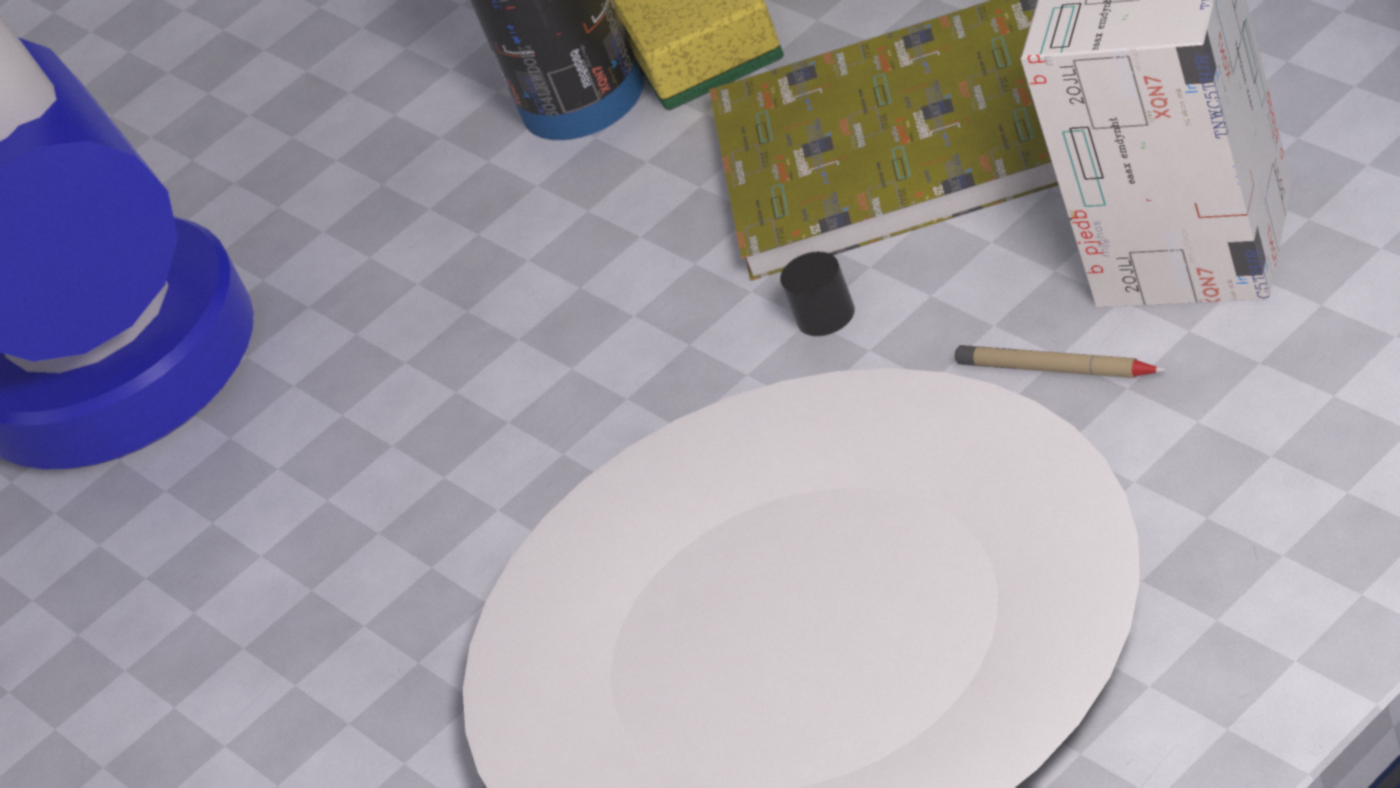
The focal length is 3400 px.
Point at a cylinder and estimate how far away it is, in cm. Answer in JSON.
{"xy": [817, 293], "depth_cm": 137.4}
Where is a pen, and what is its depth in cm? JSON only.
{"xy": [1053, 361], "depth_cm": 132.6}
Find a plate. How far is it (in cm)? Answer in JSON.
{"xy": [812, 597], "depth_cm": 127.6}
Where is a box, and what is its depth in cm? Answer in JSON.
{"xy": [1161, 146], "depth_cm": 128.2}
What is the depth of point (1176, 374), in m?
1.310
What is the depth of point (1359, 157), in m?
1.369
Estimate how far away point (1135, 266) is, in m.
1.329
